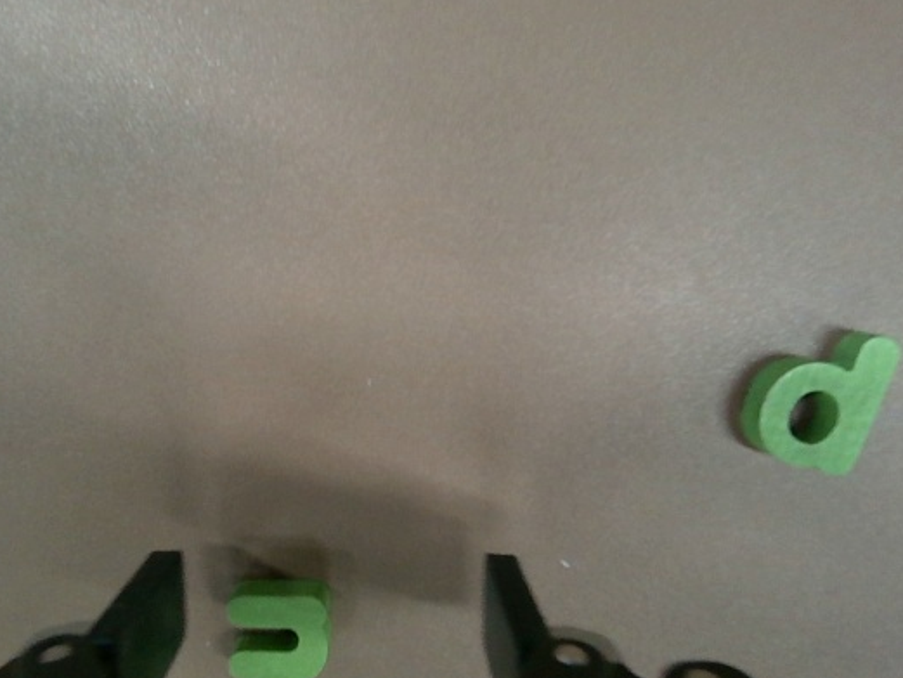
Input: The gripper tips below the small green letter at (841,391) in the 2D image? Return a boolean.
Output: true
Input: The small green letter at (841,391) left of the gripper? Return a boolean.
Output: false
